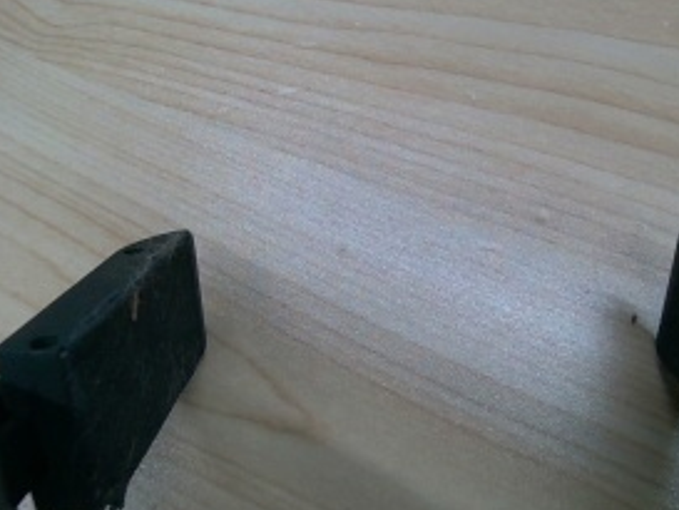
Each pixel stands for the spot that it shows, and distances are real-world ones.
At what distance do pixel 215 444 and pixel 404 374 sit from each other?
3.4 cm

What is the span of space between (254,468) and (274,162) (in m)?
0.061

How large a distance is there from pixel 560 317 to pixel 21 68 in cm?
13.5

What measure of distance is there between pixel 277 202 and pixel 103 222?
0.036 meters

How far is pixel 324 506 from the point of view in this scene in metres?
0.089

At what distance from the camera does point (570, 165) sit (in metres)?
0.112

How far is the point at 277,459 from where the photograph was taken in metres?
0.092

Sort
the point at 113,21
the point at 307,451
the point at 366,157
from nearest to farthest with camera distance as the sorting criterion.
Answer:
the point at 307,451, the point at 366,157, the point at 113,21

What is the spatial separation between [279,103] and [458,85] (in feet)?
0.137

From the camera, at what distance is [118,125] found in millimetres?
125

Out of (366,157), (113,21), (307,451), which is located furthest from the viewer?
(113,21)

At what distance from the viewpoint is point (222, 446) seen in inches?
3.70

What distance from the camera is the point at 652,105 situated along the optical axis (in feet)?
0.384

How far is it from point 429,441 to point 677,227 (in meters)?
0.066

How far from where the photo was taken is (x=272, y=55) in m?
0.131

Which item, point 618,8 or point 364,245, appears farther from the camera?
point 618,8

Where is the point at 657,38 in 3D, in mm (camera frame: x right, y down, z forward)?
(79, -54, 125)

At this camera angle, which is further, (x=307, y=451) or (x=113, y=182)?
(x=113, y=182)

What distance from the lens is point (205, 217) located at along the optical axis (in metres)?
0.113

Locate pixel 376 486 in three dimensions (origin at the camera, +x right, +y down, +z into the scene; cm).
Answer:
(0.6, 3.8, 8.9)

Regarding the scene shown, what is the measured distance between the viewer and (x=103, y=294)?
0.208ft

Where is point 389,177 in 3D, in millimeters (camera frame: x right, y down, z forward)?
(11, -16, 114)

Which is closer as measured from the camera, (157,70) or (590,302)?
(590,302)
